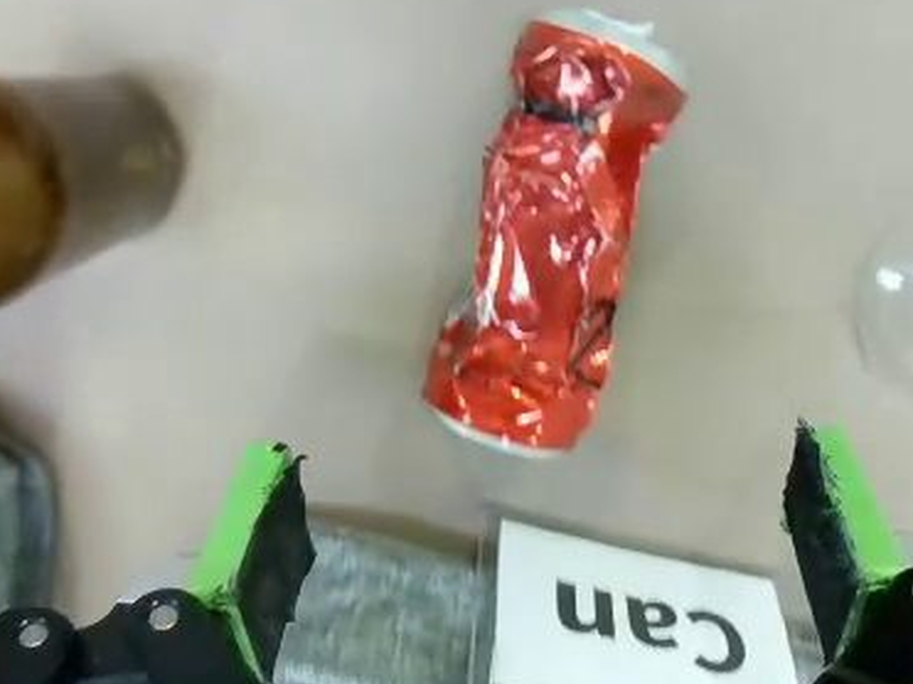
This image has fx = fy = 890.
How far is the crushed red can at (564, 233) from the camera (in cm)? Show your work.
Actual span ≈ 4.4 cm
Endpoints: (481, 210), (628, 251)
Span in the image = sqrt((628 - 481)^2 + (251 - 210)^2) = 153 px
Depth = focal length * actual span / span in the image = 890 * 4.4 / 153 = 25.6 cm
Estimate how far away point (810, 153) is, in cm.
29.8
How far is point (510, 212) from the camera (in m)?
0.26
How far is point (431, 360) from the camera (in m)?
0.27
